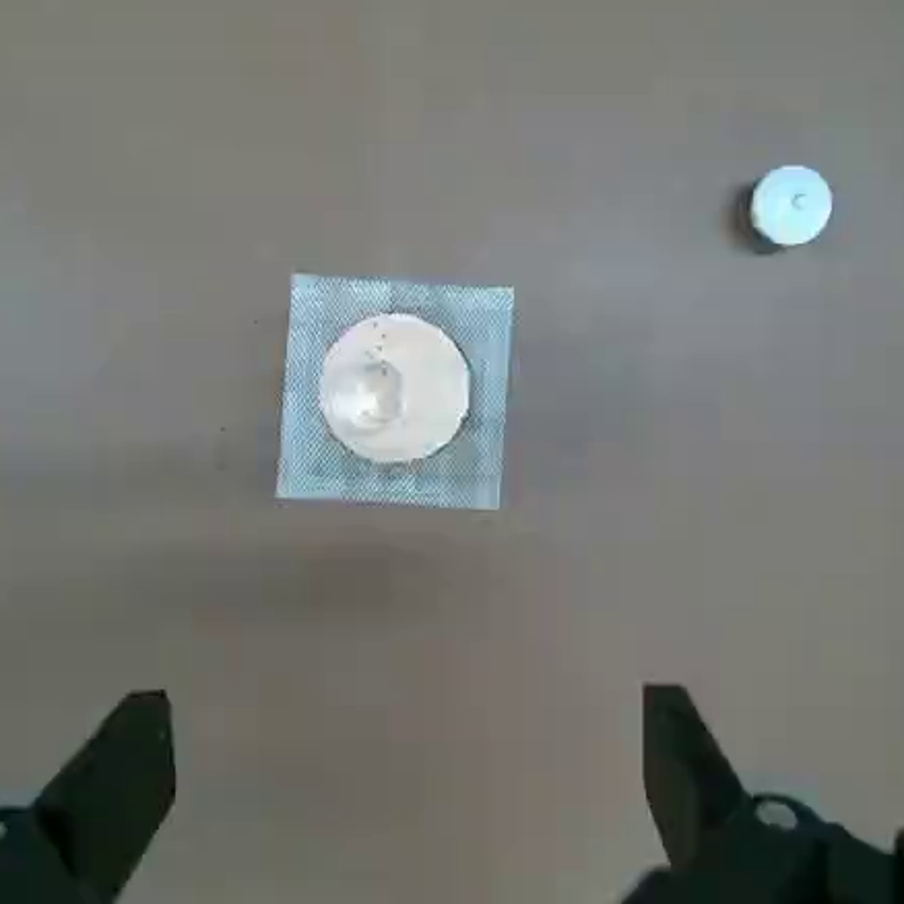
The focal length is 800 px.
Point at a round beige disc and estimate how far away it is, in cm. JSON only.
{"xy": [395, 386], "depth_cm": 43.9}
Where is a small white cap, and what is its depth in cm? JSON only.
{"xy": [793, 197], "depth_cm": 52.5}
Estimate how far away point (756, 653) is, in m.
0.574
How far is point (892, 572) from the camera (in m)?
0.566
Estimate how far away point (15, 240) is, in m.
0.579
